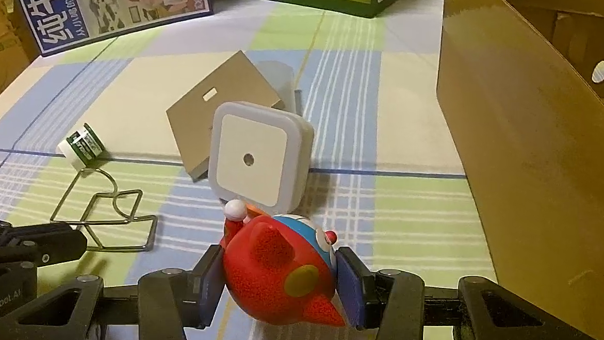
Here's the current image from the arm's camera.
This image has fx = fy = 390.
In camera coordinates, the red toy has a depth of 5 inches.
